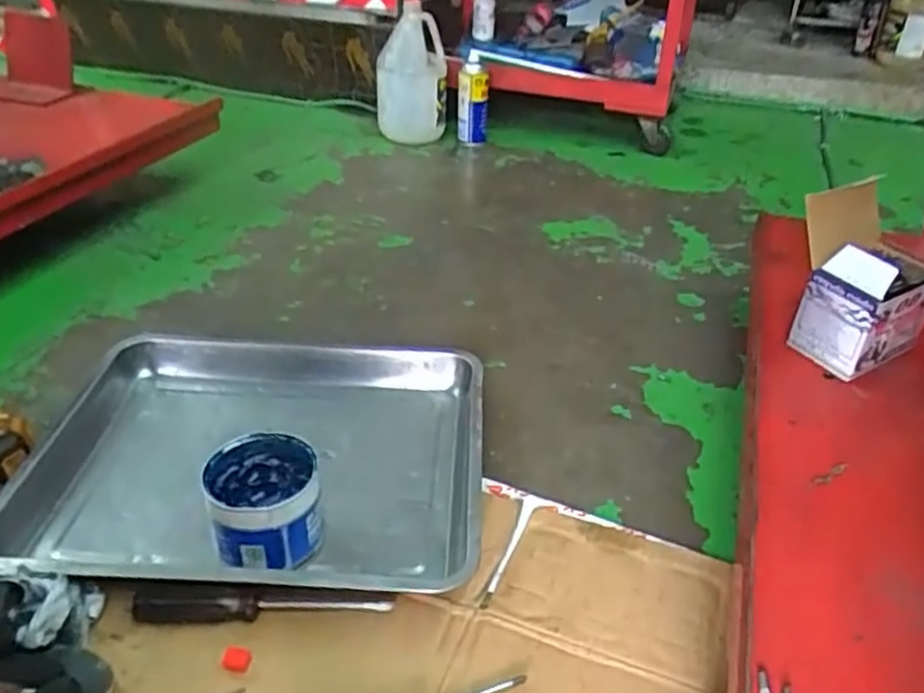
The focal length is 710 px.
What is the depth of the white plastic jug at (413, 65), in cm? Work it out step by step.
Endpoints: (411, 0), (411, 145)
Physical span ≈ 32.6 cm
Apparent span = 145 − 0 = 145 px
Depth = focal length × physical span ÷ apparent span = 710 × 32.6 ÷ 145 = 159.6 cm
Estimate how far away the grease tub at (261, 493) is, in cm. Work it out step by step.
Endpoints: (261, 432), (261, 569)
Physical span ≈ 12.8 cm
Apparent span = 569 − 432 = 137 px
Depth = focal length × physical span ÷ apparent span = 710 × 12.8 ÷ 137 = 66.3 cm
